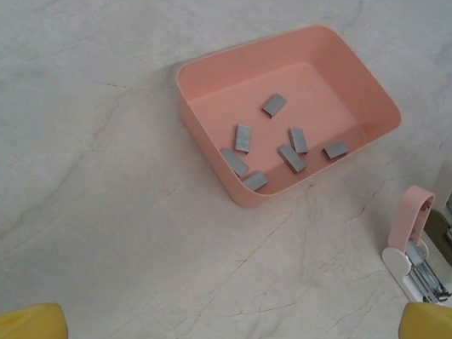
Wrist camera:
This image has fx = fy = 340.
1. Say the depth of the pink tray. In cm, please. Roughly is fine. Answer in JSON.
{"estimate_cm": 35}
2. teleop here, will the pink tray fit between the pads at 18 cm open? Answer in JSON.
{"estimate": true}
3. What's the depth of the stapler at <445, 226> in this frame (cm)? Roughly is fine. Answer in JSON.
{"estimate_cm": 30}
